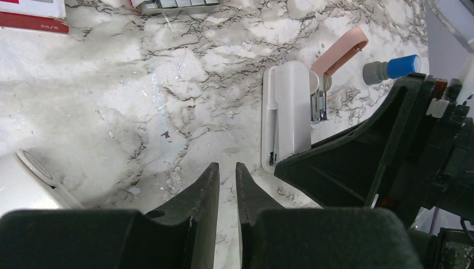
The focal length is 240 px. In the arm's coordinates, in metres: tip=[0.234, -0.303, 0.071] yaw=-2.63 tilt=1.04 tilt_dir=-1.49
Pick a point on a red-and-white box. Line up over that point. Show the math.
Red-and-white box: pixel (28, 14)
Spot straight below the gripper: (187, 162)
Offset right in the image: about -0.098 m
Offset up in the image: about 0.083 m
Image right, in the arm's axes = (cos(yaw), sin(yaw)) = (cos(-2.63), sin(-2.63)) = (-0.872, -0.490)
Image up, in the arm's axes = (-sin(yaw), cos(yaw)) = (0.490, -0.872)
Move = offset right * image right + offset up * image up = -0.098 * (-0.872, -0.490) + 0.083 * (0.490, -0.872) = (0.126, -0.024) m
Goal = tip + move = (0.234, -0.303) + (0.126, -0.024) = (0.360, -0.327) m
Length of the move = sqrt(0.126^2 + (-0.024)^2) = 0.128 m
Lined up already (within 0.02 m)? 0.128 >= 0.02, so no
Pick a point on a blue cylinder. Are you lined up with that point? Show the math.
Blue cylinder: pixel (403, 65)
Spot straight below the gripper: (187, 162)
Offset right in the image: about 0.275 m
Offset up in the image: about 0.115 m
Image right, in the arm's axes = (cos(yaw), sin(yaw)) = (cos(-2.63), sin(-2.63)) = (-0.872, -0.490)
Image up, in the arm's axes = (-sin(yaw), cos(yaw)) = (0.490, -0.872)
Move = offset right * image right + offset up * image up = 0.275 * (-0.872, -0.490) + 0.115 * (0.490, -0.872) = (-0.183, -0.235) m
Goal = tip + move = (0.234, -0.303) + (-0.183, -0.235) = (0.051, -0.538) m
Length of the move = sqrt((-0.183)^2 + (-0.235)^2) = 0.298 m
Lined up (within 0.02 m)? 0.298 >= 0.02, so no
